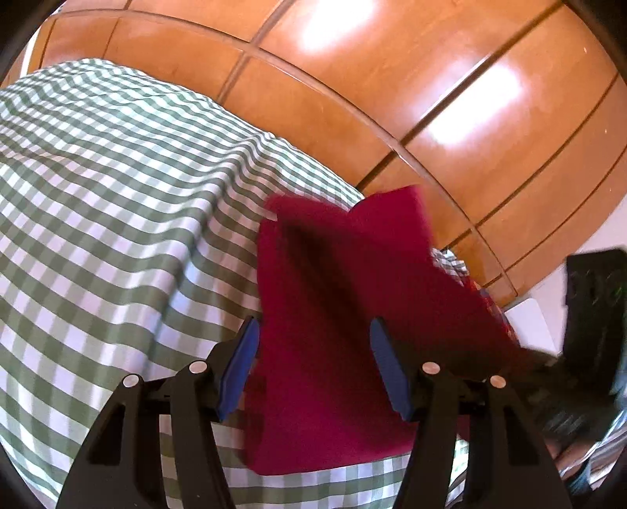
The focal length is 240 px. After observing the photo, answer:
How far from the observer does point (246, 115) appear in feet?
1.447

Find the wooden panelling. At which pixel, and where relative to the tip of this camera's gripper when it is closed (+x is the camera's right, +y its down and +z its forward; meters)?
[431, 98], offset (0.263, -0.399, 0.264)

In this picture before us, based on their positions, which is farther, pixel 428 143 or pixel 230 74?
pixel 428 143

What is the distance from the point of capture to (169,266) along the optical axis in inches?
5.85

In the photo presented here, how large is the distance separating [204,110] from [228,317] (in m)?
0.371

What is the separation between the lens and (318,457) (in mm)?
126

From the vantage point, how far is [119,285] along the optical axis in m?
0.134

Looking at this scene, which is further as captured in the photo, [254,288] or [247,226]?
[247,226]

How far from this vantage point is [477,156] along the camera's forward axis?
0.481 metres

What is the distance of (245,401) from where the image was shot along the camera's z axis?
0.144m

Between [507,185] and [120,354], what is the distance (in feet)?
2.873

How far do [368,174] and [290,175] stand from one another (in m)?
0.265

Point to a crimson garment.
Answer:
(333, 313)

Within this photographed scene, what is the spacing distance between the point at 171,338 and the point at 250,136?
33.8 cm

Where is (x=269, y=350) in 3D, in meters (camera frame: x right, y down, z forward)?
(-0.033, 0.065, 0.167)

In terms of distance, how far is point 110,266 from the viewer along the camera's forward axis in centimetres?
13.6

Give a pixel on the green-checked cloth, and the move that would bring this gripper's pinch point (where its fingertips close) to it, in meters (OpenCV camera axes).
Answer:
(109, 204), offset (-0.187, -0.088, 0.027)

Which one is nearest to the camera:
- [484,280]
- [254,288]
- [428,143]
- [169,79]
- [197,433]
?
[197,433]

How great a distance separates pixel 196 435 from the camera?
46 mm

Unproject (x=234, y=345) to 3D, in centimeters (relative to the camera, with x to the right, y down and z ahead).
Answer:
(-3.2, 3.4, 9.0)
